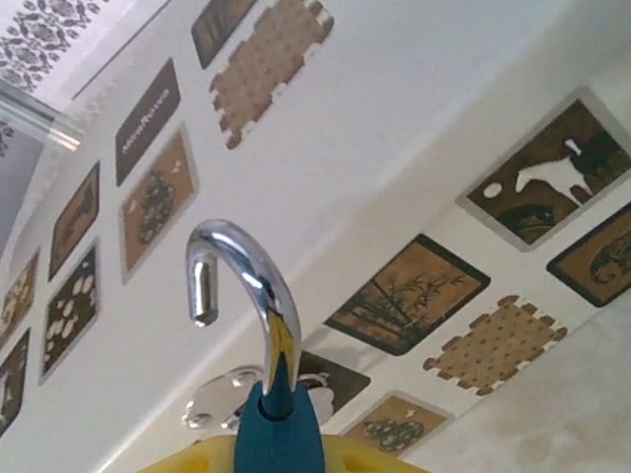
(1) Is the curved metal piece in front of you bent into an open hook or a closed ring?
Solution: It is bent into an open hook.
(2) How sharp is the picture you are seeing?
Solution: Somewhat soft and grainy
(3) Check which of the spot located at (280, 460) and the spot at (331, 160) is farther from the camera.
Solution: The spot at (331, 160)
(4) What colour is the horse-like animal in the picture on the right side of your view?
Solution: The horse-like animal is white.
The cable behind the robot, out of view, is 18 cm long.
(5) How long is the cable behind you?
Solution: The cable behind me is 18 cm long.
